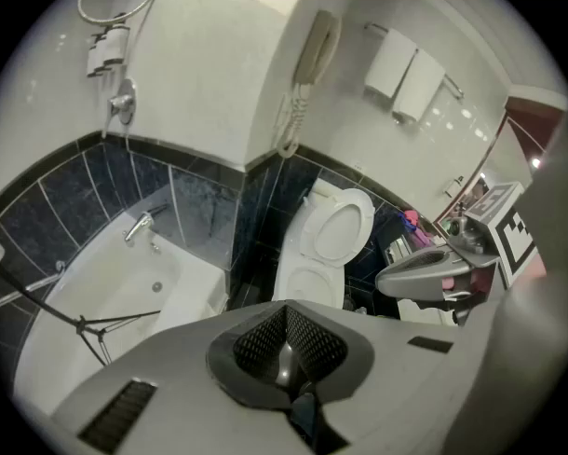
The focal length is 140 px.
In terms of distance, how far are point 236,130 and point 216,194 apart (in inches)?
6.34

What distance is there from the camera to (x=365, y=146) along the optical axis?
62.8cm

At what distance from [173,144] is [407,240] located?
1.07m

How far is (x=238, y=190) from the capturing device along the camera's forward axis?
0.31 m

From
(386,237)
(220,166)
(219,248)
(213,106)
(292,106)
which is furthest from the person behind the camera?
(386,237)

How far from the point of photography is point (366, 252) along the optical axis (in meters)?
1.08

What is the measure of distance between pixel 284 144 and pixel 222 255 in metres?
0.44

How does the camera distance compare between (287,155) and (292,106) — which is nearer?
(292,106)

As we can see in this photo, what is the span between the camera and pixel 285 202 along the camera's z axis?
95.9 cm

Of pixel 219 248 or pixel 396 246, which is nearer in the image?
pixel 219 248

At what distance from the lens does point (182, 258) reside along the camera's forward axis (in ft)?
1.90

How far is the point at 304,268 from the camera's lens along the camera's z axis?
0.77 metres

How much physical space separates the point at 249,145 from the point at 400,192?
36.77 inches

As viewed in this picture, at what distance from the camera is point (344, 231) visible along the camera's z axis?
28.83 inches

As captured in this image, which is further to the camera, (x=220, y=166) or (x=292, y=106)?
(x=292, y=106)

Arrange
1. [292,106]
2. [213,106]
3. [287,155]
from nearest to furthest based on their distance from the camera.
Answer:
[213,106], [292,106], [287,155]

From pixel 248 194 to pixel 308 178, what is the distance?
543mm

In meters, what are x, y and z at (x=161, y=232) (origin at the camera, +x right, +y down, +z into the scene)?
(-0.572, 0.023, 0.533)

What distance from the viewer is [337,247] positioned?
0.77m

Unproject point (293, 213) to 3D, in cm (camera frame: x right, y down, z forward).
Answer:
(7.0, -10.4, 99.8)

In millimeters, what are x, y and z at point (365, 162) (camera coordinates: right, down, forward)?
(454, -363, 679)

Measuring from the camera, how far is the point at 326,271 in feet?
2.60

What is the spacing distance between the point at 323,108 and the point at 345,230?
64.6cm
